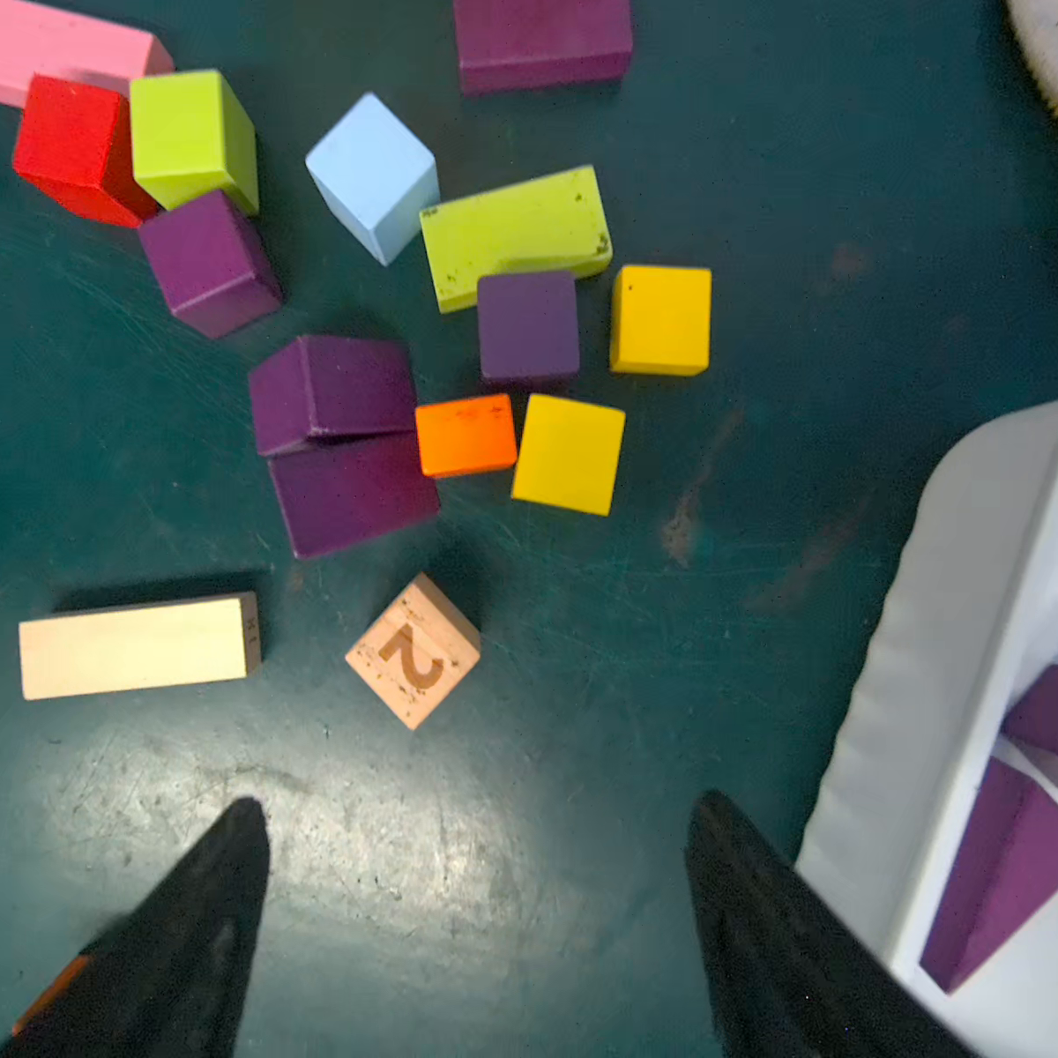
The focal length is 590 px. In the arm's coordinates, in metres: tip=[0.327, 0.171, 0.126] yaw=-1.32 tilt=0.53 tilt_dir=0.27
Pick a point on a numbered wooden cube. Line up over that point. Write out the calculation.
Numbered wooden cube: pixel (413, 652)
Going straight down, the gripper lands at: (471, 679)
Error right in the picture: about -0.017 m
Error up in the picture: about 0.014 m
Picture right, in the arm's axes = (cos(yaw), sin(yaw)) = (cos(-1.32), sin(-1.32)) = (0.248, -0.969)
Picture up, in the arm's axes = (-sin(yaw), cos(yaw)) = (0.969, 0.248)
Move = error right * picture right + error up * picture up = -0.017 * (0.248, -0.969) + 0.014 * (0.969, 0.248) = (0.009, 0.020) m
Goal = tip + move = (0.327, 0.171) + (0.009, 0.020) = (0.336, 0.191) m
Distance to move = sqrt(0.009^2 + 0.020^2) = 0.022 m
Lined up already (within 0.02 m)? 0.022 >= 0.02, so no
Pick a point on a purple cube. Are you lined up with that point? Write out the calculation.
Purple cube: pixel (526, 325)
Going straight down, the gripper lands at: (471, 679)
Error right in the picture: about 0.017 m
Error up in the picture: about 0.106 m
Picture right, in the arm's axes = (cos(yaw), sin(yaw)) = (cos(-1.32), sin(-1.32)) = (0.248, -0.969)
Picture up, in the arm's axes = (-sin(yaw), cos(yaw)) = (0.969, 0.248)
Move = error right * picture right + error up * picture up = 0.017 * (0.248, -0.969) + 0.106 * (0.969, 0.248) = (0.107, 0.010) m
Goal = tip + move = (0.327, 0.171) + (0.107, 0.010) = (0.434, 0.181) m
Distance to move = sqrt(0.107^2 + 0.010^2) = 0.107 m
Lined up (within 0.02 m)? 0.107 >= 0.02, so no
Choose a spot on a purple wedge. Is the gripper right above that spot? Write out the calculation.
Purple wedge: pixel (1004, 869)
Going straight down, the gripper lands at: (471, 679)
Error right in the picture: about 0.153 m
Error up in the picture: about -0.042 m
Picture right, in the arm's axes = (cos(yaw), sin(yaw)) = (cos(-1.32), sin(-1.32)) = (0.248, -0.969)
Picture up, in the arm's axes = (-sin(yaw), cos(yaw)) = (0.969, 0.248)
Move = error right * picture right + error up * picture up = 0.153 * (0.248, -0.969) + (-0.042) * (0.969, 0.248) = (-0.003, -0.159) m
Goal = tip + move = (0.327, 0.171) + (-0.003, -0.159) = (0.324, 0.012) m
Distance to move = sqrt((-0.003)^2 + (-0.159)^2) = 0.159 m
Lined up (within 0.02 m)? 0.159 >= 0.02, so no
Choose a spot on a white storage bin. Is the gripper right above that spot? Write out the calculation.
White storage bin: pixel (944, 569)
Going straight down, the gripper lands at: (471, 679)
Error right in the picture: about 0.138 m
Error up in the picture: about 0.038 m
Picture right, in the arm's axes = (cos(yaw), sin(yaw)) = (cos(-1.32), sin(-1.32)) = (0.248, -0.969)
Picture up, in the arm's axes = (-sin(yaw), cos(yaw)) = (0.969, 0.248)
Move = error right * picture right + error up * picture up = 0.138 * (0.248, -0.969) + 0.038 * (0.969, 0.248) = (0.071, -0.124) m
Goal = tip + move = (0.327, 0.171) + (0.071, -0.124) = (0.398, 0.047) m
Distance to move = sqrt(0.071^2 + (-0.124)^2) = 0.143 m
Lined up (within 0.02 m)? 0.143 >= 0.02, so no
